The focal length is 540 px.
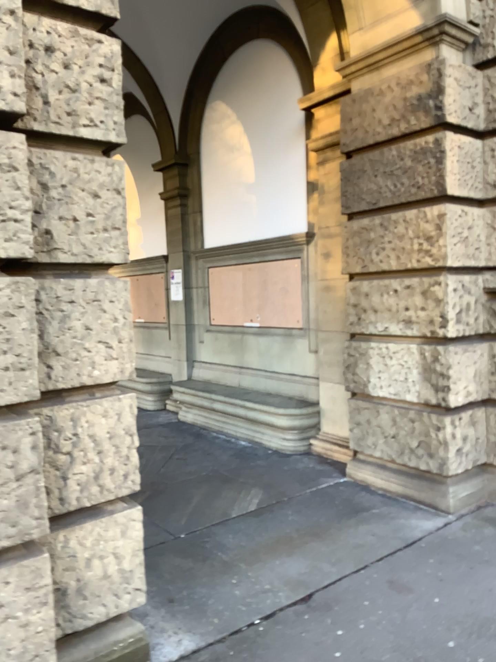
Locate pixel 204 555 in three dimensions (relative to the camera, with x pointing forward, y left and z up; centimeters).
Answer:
(339, 27, -146)

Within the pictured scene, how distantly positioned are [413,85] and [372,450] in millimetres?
2886

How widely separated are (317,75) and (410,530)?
386 cm

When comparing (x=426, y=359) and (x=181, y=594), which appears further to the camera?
(x=426, y=359)

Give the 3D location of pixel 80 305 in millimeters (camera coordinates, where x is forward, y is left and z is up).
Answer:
(2238, 692, 77)

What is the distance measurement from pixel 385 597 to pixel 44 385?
2127mm

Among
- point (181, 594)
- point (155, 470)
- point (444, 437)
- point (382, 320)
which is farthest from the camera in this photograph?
point (155, 470)

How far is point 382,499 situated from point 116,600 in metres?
2.53

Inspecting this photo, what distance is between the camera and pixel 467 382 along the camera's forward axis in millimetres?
3867

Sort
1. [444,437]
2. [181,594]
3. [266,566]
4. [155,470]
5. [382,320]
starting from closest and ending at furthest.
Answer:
1. [181,594]
2. [266,566]
3. [444,437]
4. [382,320]
5. [155,470]

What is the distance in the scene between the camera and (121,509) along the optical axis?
2.37 meters

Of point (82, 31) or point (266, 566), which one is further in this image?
point (266, 566)

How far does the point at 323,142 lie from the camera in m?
4.76

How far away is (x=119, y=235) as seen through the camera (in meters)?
2.31

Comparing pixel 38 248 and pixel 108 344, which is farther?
pixel 108 344

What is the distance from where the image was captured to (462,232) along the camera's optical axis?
387cm

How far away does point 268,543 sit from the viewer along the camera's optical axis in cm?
356

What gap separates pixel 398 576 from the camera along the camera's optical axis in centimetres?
312

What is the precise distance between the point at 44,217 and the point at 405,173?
9.56 feet

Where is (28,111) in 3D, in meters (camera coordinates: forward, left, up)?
(2.09, 0.85, 0.82)

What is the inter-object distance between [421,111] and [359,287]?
1426 millimetres

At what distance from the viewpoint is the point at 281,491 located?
14.4 ft

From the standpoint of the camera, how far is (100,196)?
2.26 metres
